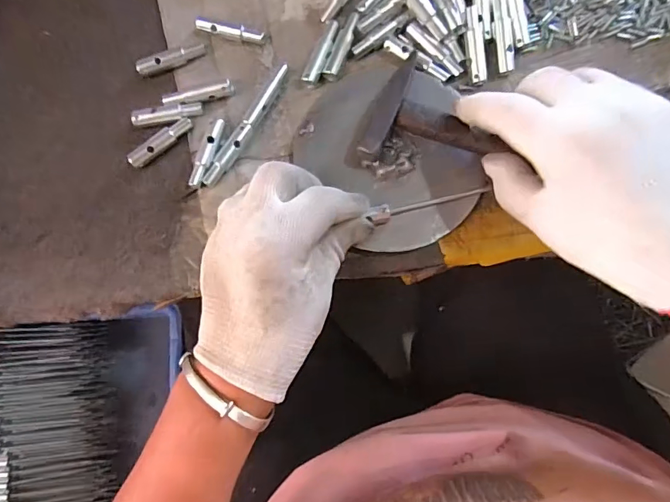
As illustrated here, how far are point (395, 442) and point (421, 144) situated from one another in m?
0.225

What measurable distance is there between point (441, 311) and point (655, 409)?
219mm

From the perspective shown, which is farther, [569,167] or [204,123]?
[204,123]

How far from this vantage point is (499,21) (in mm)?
316

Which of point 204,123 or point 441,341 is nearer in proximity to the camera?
point 204,123

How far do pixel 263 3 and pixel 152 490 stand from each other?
337 mm

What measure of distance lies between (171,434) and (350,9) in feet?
1.012

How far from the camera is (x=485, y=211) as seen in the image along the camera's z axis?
11.73 inches

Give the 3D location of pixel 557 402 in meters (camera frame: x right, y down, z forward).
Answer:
(0.203, 0.139, 0.419)

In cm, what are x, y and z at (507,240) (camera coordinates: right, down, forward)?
(11.3, -0.7, 30.0)

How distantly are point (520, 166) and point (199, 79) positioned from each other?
23.3cm

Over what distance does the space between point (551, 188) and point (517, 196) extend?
1.9 cm

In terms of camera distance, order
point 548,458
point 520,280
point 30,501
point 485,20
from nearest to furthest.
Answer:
1. point 548,458
2. point 485,20
3. point 520,280
4. point 30,501

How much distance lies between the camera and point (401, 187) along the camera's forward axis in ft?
0.994

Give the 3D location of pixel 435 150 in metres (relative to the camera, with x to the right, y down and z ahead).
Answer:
(0.066, -0.066, 0.302)

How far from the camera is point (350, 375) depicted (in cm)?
46.8

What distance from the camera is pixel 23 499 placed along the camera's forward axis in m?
0.524

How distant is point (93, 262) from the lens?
0.539m

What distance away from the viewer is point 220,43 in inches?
13.23

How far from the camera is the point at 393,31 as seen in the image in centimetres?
32.6

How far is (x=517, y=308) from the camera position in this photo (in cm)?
43.3

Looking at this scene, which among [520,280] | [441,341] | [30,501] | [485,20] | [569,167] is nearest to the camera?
[569,167]
